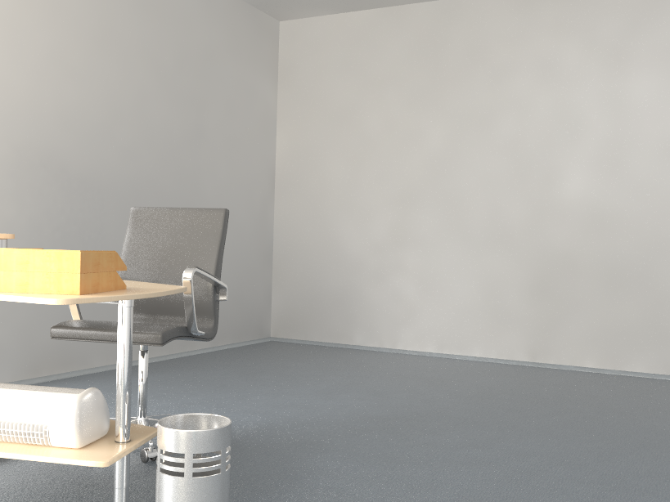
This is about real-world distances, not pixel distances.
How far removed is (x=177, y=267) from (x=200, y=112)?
2817 mm

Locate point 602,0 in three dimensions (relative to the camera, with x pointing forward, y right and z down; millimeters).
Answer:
(5534, 2026, -1898)

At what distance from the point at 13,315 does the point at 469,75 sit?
3913mm

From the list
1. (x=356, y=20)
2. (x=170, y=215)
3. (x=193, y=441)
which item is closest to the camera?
(x=193, y=441)

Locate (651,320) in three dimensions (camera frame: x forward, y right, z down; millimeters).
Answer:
(5339, 2340, 517)

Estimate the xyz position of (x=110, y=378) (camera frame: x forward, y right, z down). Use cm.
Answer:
(463, -144, 82)

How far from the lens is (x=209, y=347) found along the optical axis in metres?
5.99

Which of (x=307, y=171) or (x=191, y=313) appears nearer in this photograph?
(x=191, y=313)

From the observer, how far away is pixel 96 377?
4.68m

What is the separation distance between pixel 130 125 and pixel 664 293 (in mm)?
4036

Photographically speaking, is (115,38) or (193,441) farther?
(115,38)

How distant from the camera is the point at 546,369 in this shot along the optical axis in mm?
5580

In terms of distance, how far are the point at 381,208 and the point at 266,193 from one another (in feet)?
3.66

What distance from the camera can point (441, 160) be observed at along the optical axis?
610 centimetres

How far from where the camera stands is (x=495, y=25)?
233 inches

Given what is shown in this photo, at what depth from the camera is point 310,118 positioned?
667cm

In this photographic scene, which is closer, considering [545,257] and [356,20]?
[545,257]

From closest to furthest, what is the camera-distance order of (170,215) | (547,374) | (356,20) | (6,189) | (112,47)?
(170,215) → (6,189) → (112,47) → (547,374) → (356,20)

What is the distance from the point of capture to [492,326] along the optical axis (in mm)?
5882

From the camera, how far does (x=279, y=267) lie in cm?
681

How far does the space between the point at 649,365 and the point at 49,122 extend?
177 inches

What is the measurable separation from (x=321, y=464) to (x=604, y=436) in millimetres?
1503

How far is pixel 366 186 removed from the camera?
6410 millimetres
